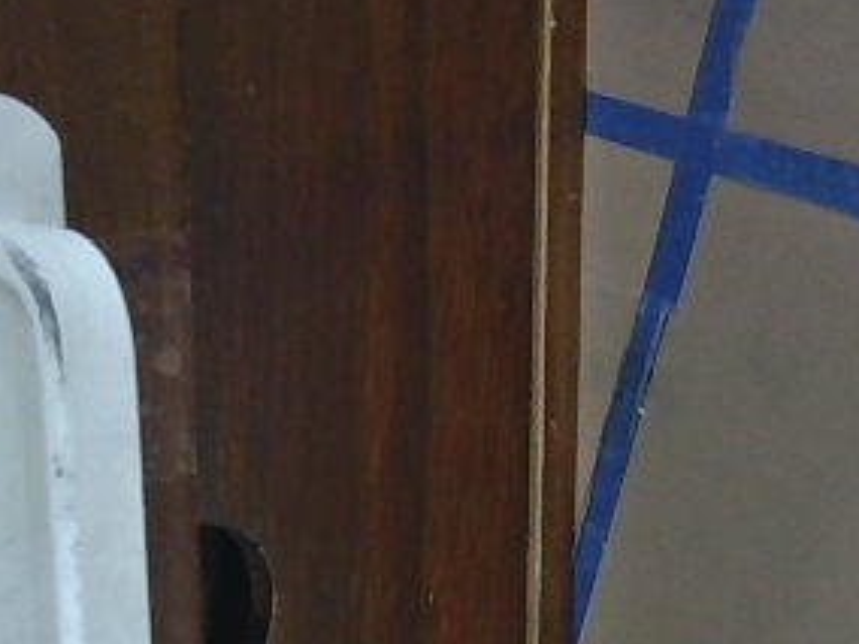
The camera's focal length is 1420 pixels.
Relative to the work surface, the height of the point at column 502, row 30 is 29 millimetres.
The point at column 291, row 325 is 89 millimetres above the work surface.
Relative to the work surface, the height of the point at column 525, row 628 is 19 millimetres.
